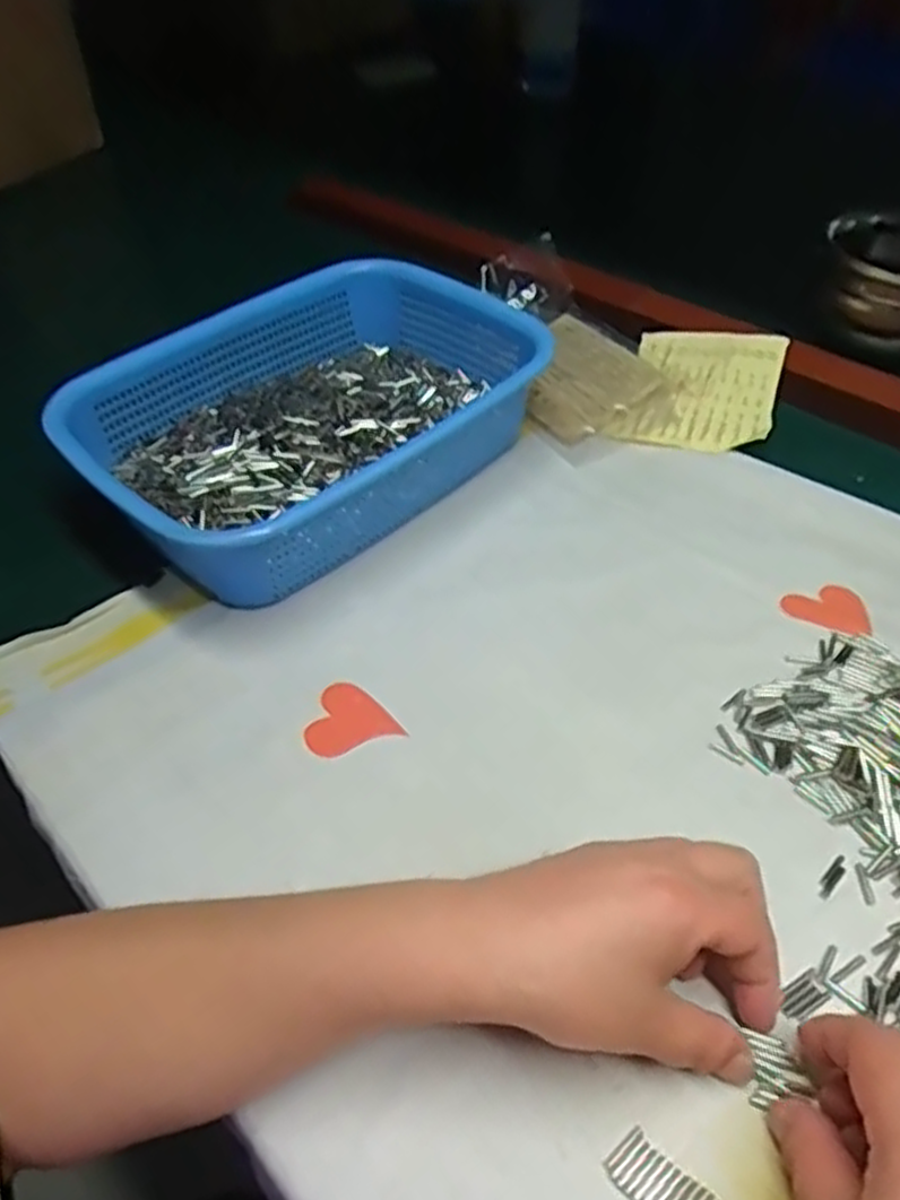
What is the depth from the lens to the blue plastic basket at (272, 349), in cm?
53.6
